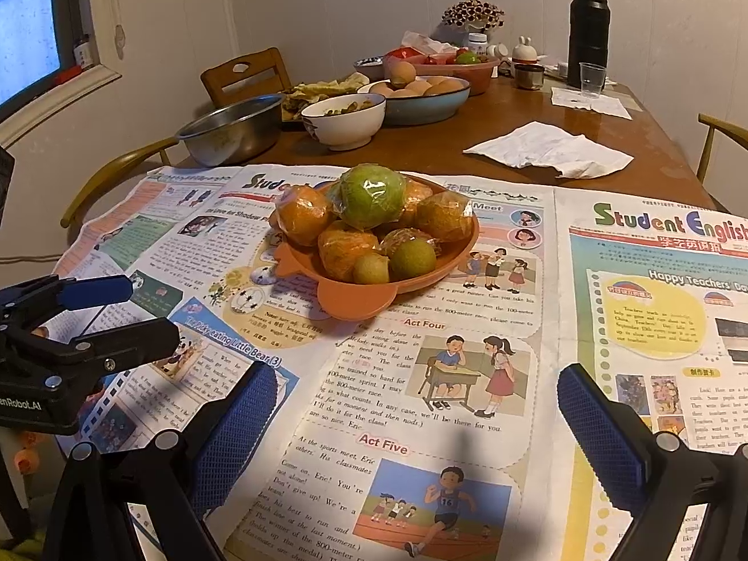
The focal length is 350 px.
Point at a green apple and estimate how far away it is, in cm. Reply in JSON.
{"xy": [372, 196], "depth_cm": 21.5}
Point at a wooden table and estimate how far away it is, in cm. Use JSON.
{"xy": [510, 110], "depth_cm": 54.4}
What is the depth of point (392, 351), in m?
0.196
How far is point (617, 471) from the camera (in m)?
0.065
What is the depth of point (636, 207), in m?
0.278
